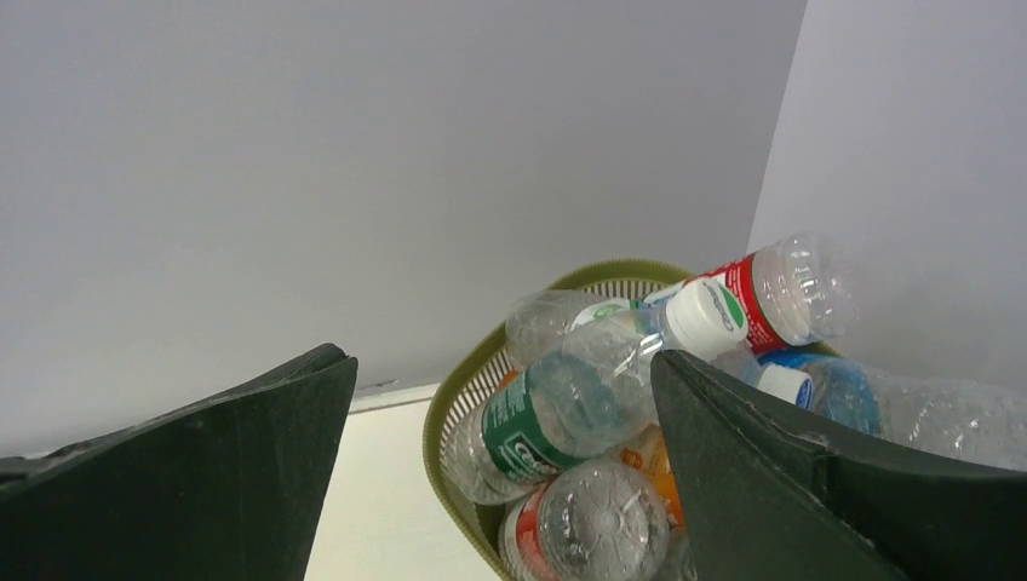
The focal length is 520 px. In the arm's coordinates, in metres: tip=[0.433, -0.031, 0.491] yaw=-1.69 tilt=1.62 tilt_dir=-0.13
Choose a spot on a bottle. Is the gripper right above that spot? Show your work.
Bottle: at (583, 531)
Going straight down, the gripper lands at: (554, 530)
Offset right in the picture ≈ 0.014 m
Offset up in the picture ≈ -0.002 m
Picture right, in the arm's axes = (cos(yaw), sin(yaw)) = (cos(-1.69), sin(-1.69)) = (-0.119, -0.993)
Picture up, in the arm's axes = (-sin(yaw), cos(yaw)) = (0.993, -0.119)
Move = offset right × picture right + offset up × picture up = 0.014 × (-0.119, -0.993) + (-0.002) × (0.993, -0.119) = (-0.004, -0.014) m
Goal = tip + move = (0.433, -0.031) + (-0.004, -0.014) = (0.429, -0.045) m
Distance to move = √((-0.004)² + (-0.014)²) = 0.015 m
Lined up (within 0.02 m)? 0.015 < 0.02, so yes
